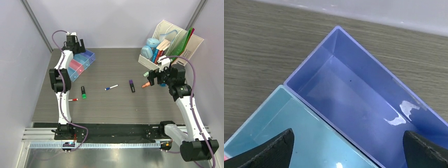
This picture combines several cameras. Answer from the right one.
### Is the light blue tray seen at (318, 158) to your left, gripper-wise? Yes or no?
yes

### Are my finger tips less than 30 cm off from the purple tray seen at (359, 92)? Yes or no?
yes

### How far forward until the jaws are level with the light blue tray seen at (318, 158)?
Something like 2.9 cm.

